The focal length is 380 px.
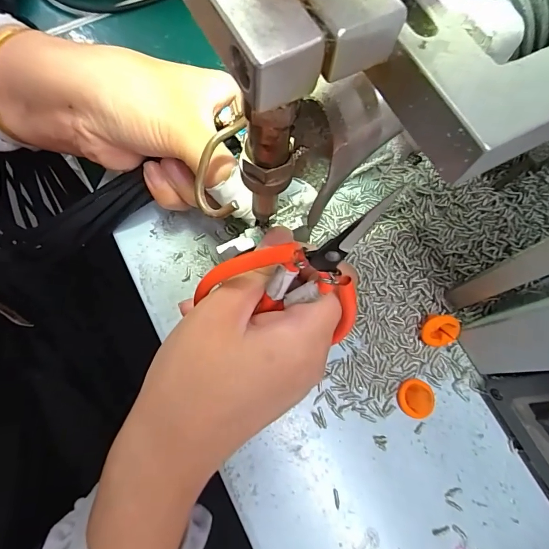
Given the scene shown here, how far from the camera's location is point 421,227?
9.29 inches

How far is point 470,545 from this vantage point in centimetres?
18.9

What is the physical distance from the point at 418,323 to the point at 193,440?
14.0 cm

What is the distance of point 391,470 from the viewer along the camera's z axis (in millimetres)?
197

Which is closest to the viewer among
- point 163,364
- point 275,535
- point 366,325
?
point 163,364

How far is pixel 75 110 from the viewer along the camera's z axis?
173mm

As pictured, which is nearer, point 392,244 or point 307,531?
point 307,531

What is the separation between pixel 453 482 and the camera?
19.8cm

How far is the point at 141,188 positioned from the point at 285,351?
0.122 meters

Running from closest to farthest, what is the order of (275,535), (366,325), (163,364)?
(163,364) < (275,535) < (366,325)

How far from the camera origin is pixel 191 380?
0.475 ft

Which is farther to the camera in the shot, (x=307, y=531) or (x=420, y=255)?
(x=420, y=255)

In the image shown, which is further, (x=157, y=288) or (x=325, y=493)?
(x=157, y=288)

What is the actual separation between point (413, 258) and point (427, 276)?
1.3cm

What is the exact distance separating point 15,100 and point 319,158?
0.152 meters

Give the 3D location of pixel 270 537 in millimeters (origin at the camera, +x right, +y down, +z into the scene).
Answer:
(-2, 129, 185)

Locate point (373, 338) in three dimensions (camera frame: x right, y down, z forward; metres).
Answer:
(0.056, 0.037, 0.216)

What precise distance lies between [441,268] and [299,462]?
0.451 ft

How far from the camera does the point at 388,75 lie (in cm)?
8.5

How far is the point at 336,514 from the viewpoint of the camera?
189 millimetres

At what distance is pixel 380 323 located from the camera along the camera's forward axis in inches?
8.60

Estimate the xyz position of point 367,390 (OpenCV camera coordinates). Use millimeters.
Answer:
(51, 64, 208)

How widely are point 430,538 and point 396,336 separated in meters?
0.100
